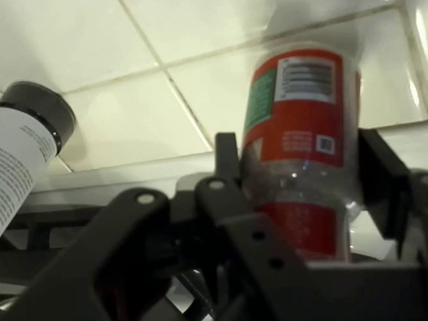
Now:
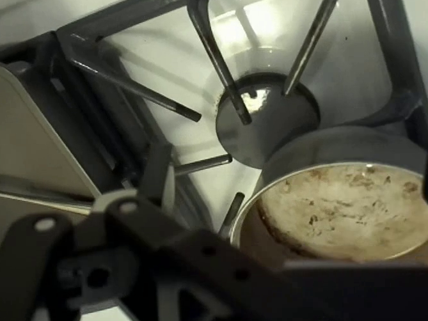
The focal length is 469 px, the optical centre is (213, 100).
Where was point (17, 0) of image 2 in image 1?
[101, 184]
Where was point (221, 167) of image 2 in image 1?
hidden
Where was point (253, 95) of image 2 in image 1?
hidden
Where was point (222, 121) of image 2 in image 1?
hidden
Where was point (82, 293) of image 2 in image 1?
on the gripper
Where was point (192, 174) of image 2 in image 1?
hidden
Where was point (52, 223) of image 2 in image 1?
on the gripper
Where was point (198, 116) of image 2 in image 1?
hidden
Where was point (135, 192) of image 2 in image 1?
on the gripper
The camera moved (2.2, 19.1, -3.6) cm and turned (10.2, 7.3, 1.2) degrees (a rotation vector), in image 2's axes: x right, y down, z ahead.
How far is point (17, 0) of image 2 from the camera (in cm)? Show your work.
In image 1: (101, 184)
Lens distortion: small
Corrected for the turn = (101, 184) rotated by (-10.2, -7.3, -1.2) degrees = (31, 283)
Parallax in y = 283 − 0 = 283 px
Pixels from centre = 283 − 100 = 183 px
Depth = (focal length × move down − pixels from centre × move ahead) ÷ parallax = (469 × 19.1 − 183 × (-3.6)) ÷ 283 = (8957.9 − (-658.8)) ÷ 283 = 9616.7 ÷ 283 = 34.0 cm
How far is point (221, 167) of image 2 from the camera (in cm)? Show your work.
In image 1: hidden, so can't triangulate
Depth by eye ≈ 43.1 cm
